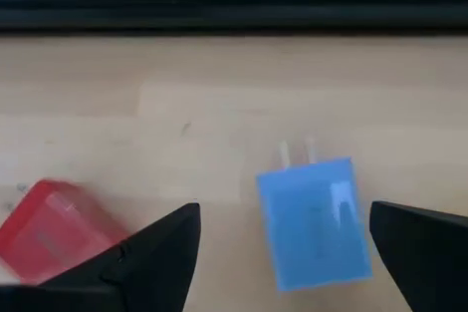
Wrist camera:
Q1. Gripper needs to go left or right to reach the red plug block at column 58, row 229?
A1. Left

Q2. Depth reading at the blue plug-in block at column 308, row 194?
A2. Around 0.149 m

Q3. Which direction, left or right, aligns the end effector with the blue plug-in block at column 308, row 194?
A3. Right

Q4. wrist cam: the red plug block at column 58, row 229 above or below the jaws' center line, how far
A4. Down by 0.033 m

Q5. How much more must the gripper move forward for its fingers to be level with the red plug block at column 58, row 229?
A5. Around 0.044 m

